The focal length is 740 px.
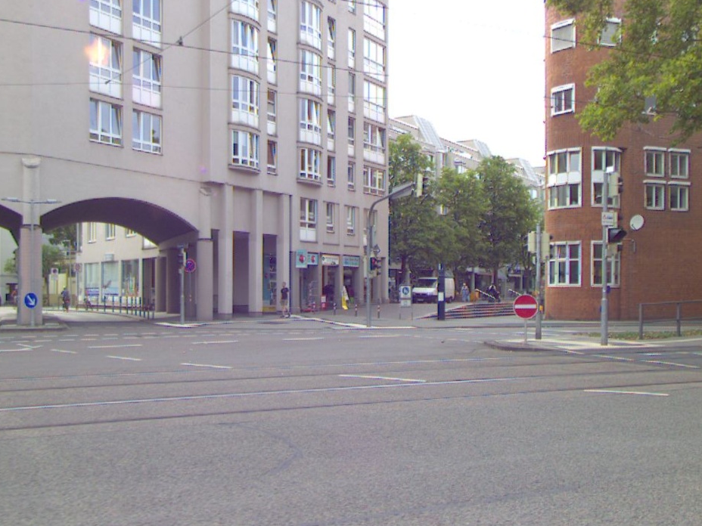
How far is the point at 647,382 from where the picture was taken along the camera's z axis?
11.4 m

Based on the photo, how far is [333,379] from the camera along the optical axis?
1150 centimetres

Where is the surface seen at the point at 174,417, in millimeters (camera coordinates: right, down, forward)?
(-1960, 1637, 8034)

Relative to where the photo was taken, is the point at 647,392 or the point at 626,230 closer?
the point at 647,392

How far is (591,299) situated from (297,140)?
18.2 m

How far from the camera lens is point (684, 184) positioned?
145ft

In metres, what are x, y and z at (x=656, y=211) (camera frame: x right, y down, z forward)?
(16.83, -2.72, 43.19)

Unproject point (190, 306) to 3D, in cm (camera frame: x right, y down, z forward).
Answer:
(-883, 227, 4010)

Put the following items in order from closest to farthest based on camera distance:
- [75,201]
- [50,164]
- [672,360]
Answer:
[672,360], [50,164], [75,201]

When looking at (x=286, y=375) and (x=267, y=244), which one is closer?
(x=286, y=375)

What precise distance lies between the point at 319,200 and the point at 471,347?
28164 mm

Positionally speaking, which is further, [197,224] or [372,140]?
[372,140]

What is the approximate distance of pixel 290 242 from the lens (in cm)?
4193

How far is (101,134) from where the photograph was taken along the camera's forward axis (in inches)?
1306

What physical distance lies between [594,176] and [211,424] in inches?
1472

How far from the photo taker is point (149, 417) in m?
8.07

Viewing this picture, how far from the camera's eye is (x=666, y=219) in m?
43.6

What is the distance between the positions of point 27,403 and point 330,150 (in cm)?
3757

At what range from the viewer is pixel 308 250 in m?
43.8

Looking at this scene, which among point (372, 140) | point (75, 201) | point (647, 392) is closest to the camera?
point (647, 392)

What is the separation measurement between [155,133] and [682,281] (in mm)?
30227

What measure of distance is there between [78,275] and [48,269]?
2347 mm

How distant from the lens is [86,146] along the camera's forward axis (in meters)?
30.7
